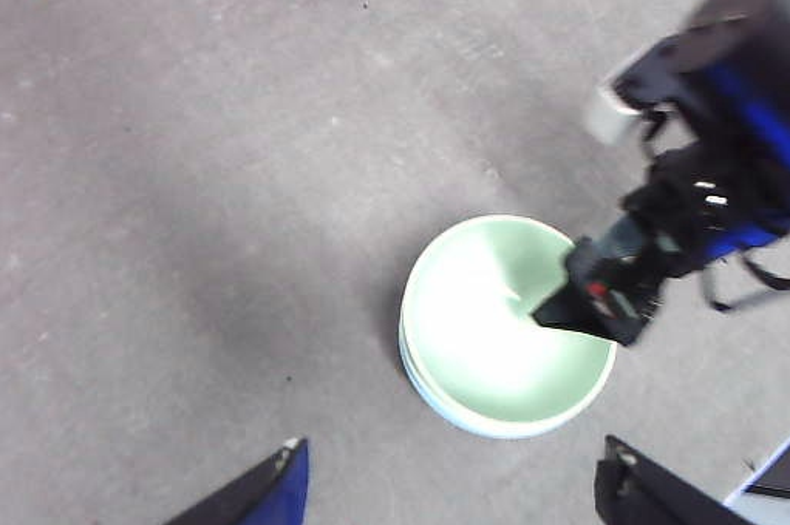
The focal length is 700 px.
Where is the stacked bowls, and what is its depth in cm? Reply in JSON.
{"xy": [484, 334], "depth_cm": 50.5}
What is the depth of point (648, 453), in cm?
50.0
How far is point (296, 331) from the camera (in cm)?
50.3
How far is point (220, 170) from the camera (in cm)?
54.6
